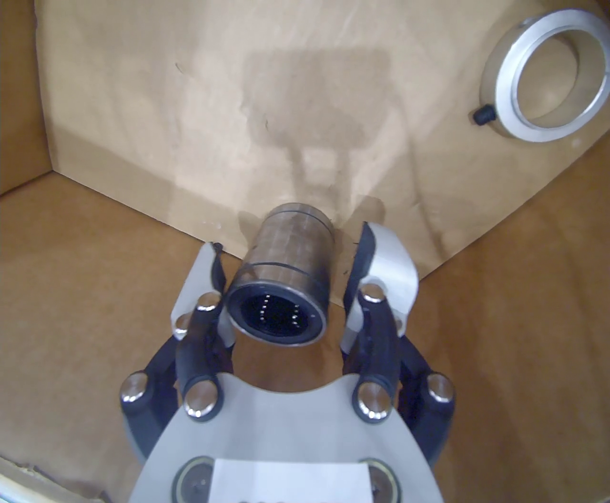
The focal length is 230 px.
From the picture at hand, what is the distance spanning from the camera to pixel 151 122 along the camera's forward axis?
0.126 m

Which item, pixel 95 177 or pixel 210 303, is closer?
pixel 210 303

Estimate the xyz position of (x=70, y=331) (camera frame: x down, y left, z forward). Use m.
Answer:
(0.044, 0.111, 0.106)

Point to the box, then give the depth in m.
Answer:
[144, 95], 0.118 m

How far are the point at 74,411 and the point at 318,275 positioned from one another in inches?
4.78

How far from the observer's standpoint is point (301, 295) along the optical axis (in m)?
0.094

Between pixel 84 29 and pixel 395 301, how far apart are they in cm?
19.7

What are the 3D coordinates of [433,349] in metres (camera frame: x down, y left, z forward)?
(0.066, -0.085, 0.133)

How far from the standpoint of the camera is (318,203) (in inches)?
5.57

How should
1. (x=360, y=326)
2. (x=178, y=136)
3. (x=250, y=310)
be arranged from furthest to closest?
(x=178, y=136) → (x=250, y=310) → (x=360, y=326)

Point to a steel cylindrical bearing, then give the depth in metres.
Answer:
(285, 276), 0.097 metres

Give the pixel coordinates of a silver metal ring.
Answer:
(544, 75)

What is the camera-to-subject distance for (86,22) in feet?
0.321

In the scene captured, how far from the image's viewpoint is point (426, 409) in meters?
0.064

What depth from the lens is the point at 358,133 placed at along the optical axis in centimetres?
11.3

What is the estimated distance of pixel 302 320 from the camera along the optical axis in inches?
4.08

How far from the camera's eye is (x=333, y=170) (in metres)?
0.127

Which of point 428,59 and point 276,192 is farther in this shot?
point 276,192

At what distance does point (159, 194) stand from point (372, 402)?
170 millimetres

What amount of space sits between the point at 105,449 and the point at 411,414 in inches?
4.81
